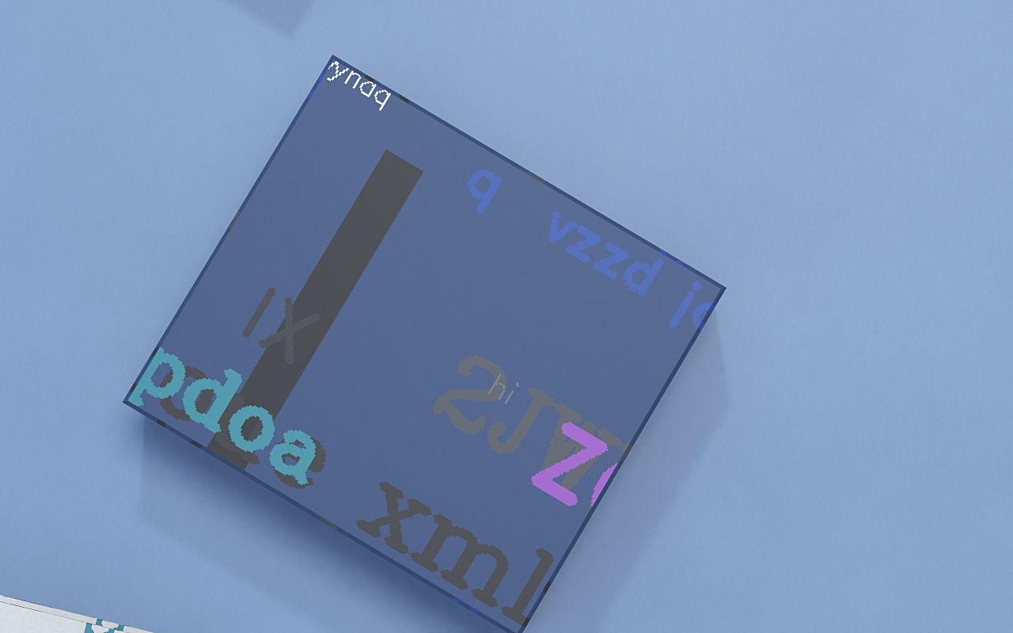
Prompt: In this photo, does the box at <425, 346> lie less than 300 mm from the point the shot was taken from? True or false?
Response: False

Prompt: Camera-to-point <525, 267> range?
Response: About 428 mm.

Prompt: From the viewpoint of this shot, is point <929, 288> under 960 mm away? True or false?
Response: True

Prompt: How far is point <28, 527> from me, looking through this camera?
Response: Its depth is about 454 mm.

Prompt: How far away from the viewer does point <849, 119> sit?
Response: Depth: 458 mm.

